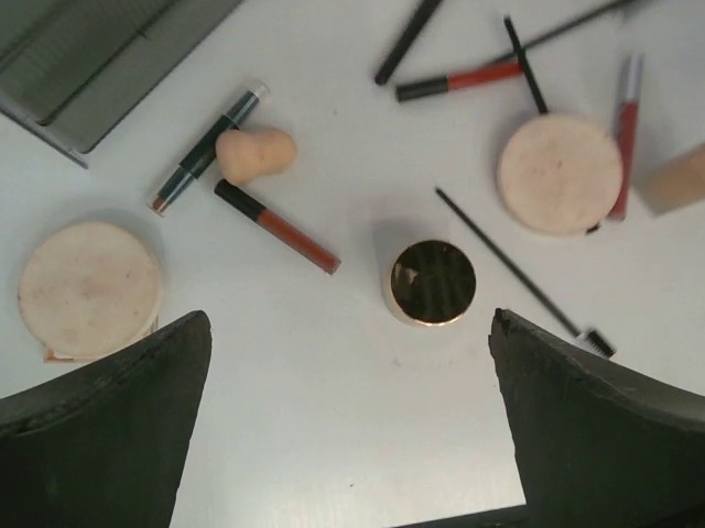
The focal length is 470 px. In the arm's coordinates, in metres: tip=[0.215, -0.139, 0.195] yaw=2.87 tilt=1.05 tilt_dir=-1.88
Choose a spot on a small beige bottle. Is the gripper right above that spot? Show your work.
Small beige bottle: pixel (701, 175)
Where the gripper would land: (336, 336)
Error right in the image ≈ 0.231 m
Error up in the image ≈ 0.098 m
Image right, in the arm's axes = (cos(yaw), sin(yaw)) = (cos(2.87), sin(2.87)) = (-0.963, 0.268)
Image up, in the arm's axes = (-sin(yaw), cos(yaw)) = (-0.268, -0.963)
Move = error right × image right + error up × image up = 0.231 × (-0.963, 0.268) + 0.098 × (-0.268, -0.963) = (-0.249, -0.032) m
Target = tip + move = (0.215, -0.139) + (-0.249, -0.032) = (-0.034, -0.171) m
Distance to move = √((-0.249)² + (-0.032)²) = 0.251 m
Lined up (within 0.02 m)? 0.251 ≥ 0.02, so no
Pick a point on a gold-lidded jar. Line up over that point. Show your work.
Gold-lidded jar: pixel (429, 288)
Where the gripper would land: (336, 336)
Error right in the image ≈ 0.057 m
Error up in the image ≈ 0.027 m
Image right, in the arm's axes = (cos(yaw), sin(yaw)) = (cos(2.87), sin(2.87)) = (-0.963, 0.268)
Image up, in the arm's axes = (-sin(yaw), cos(yaw)) = (-0.268, -0.963)
Move = error right × image right + error up × image up = 0.057 × (-0.963, 0.268) + 0.027 × (-0.268, -0.963) = (-0.062, -0.011) m
Target = tip + move = (0.215, -0.139) + (-0.062, -0.011) = (0.153, -0.150) m
Distance to move = √((-0.062)² + (-0.011)²) = 0.063 m
Lined up before moving (within 0.02 m)? 0.063 ≥ 0.02, so no
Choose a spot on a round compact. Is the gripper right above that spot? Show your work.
Round compact: pixel (561, 158)
Where the gripper would land: (336, 336)
Error right in the image ≈ 0.161 m
Error up in the image ≈ 0.124 m
Image right, in the arm's axes = (cos(yaw), sin(yaw)) = (cos(2.87), sin(2.87)) = (-0.963, 0.268)
Image up, in the arm's axes = (-sin(yaw), cos(yaw)) = (-0.268, -0.963)
Move = error right × image right + error up × image up = 0.161 × (-0.963, 0.268) + 0.124 × (-0.268, -0.963) = (-0.188, -0.076) m
Target = tip + move = (0.215, -0.139) + (-0.188, -0.076) = (0.027, -0.215) m
Distance to move = √((-0.188)² + (-0.076)²) = 0.203 m
Lined up (within 0.02 m)? 0.203 ≥ 0.02, so no
